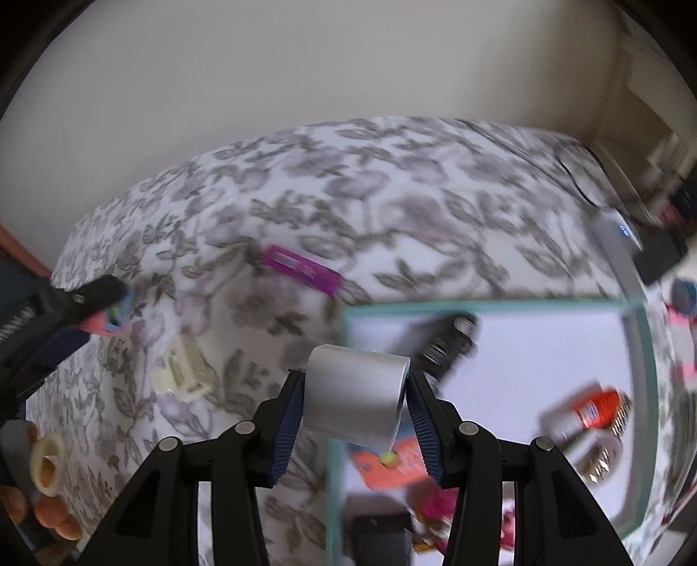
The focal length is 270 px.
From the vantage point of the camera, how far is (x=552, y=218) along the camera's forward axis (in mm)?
222

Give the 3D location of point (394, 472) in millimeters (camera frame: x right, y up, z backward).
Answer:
(25, -103, -142)

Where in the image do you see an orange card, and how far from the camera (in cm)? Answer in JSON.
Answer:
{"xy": [391, 470], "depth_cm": 14.3}

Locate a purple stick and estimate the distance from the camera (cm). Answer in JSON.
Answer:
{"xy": [302, 270], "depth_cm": 22.4}

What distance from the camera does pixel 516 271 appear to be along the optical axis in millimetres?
207

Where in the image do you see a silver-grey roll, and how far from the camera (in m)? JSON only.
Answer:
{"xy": [355, 398], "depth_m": 0.106}

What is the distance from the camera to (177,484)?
48mm

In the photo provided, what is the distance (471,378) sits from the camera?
178 millimetres

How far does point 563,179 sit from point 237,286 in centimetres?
41.6

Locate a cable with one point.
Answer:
(579, 190)

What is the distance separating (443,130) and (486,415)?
347 millimetres

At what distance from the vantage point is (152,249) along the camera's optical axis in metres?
0.289

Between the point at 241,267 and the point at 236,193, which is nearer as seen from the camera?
the point at 241,267

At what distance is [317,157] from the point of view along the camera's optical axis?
0.980 feet

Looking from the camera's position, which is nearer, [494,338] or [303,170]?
[494,338]

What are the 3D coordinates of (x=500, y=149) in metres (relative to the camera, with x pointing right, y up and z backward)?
(0.195, 0.209, -0.272)

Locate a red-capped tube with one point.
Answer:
[588,413]

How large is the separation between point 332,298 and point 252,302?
2.93 inches

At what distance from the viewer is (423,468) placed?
14.0 centimetres

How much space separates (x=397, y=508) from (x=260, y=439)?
14.0cm

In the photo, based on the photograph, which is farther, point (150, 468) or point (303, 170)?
point (303, 170)

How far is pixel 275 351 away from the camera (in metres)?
0.211
